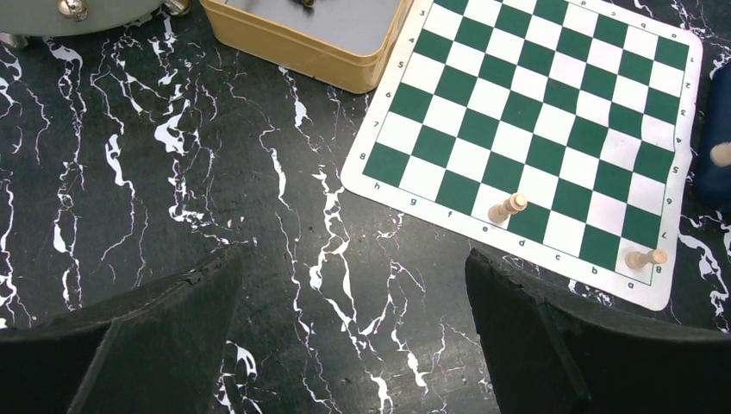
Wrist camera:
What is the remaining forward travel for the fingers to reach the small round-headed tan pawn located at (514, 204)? It's 12 centimetres.
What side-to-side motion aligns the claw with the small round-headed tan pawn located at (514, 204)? It's 13 centimetres right.
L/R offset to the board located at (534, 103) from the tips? Probably 19 centimetres right.
